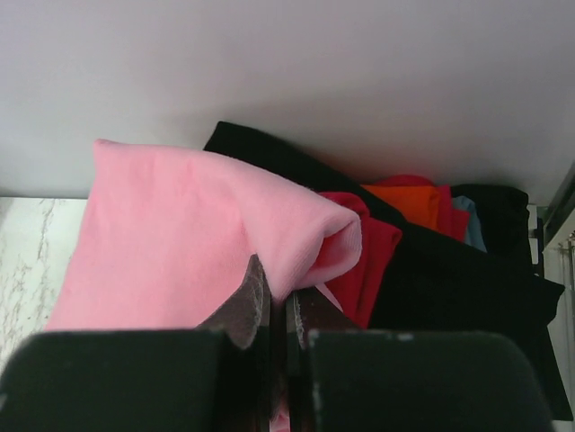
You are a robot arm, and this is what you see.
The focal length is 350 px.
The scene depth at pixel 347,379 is 32 millimeters.
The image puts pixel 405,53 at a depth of 177 millimeters.
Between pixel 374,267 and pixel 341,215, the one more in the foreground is pixel 341,215.
